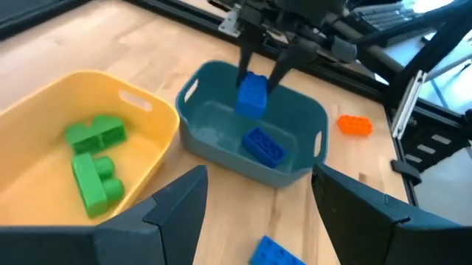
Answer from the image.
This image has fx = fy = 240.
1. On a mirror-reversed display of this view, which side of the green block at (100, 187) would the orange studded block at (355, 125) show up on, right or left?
Left.
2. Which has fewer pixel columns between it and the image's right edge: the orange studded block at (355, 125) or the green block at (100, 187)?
The orange studded block.
